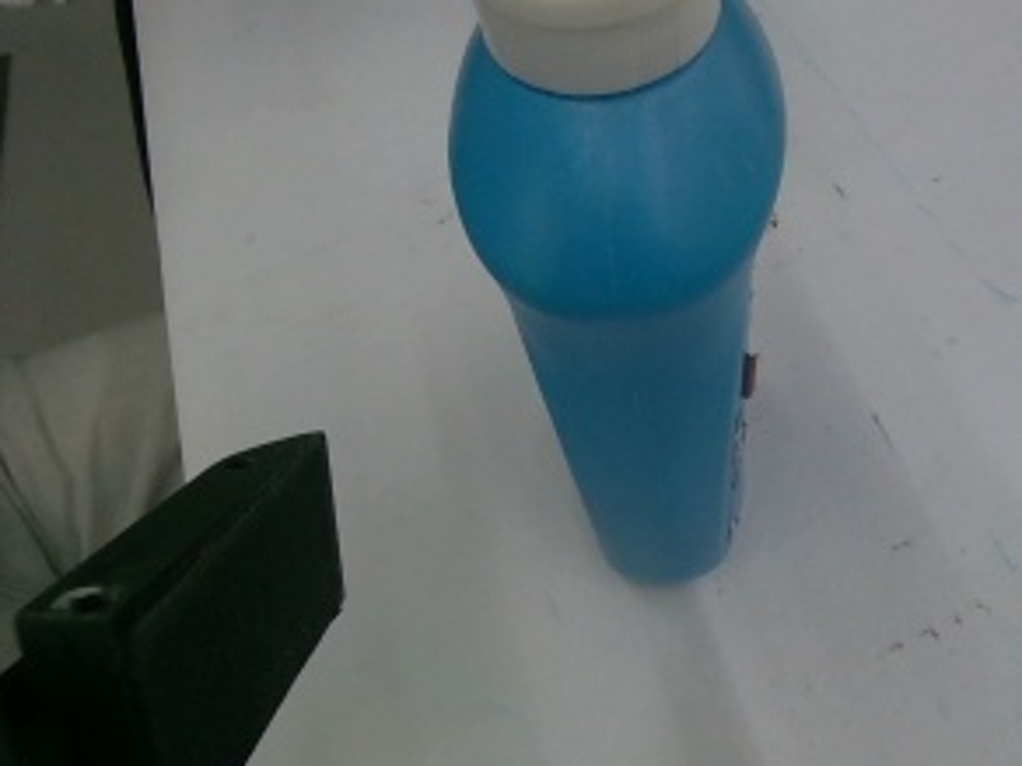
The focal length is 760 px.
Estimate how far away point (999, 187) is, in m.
0.299
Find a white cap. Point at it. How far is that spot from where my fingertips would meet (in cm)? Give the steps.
Where the fingertips would meet: at (675, 463), depth ≈ 11.2 cm
White cap: at (586, 47), depth ≈ 9.0 cm
Forward = object depth − fingertip depth = 9.0 − 11.2 = -2.2 cm
Right of the fingertips ≈ -1.2 cm
Down from the fingertips ≈ -5.1 cm
Distance = √(forward² + right² + down²) = √((-2.2)² + (-1.2)² + (-5.1)²) = 5.7 cm
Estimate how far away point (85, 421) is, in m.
0.445
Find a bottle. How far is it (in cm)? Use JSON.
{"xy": [617, 113], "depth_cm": 9.7}
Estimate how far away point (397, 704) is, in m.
0.236
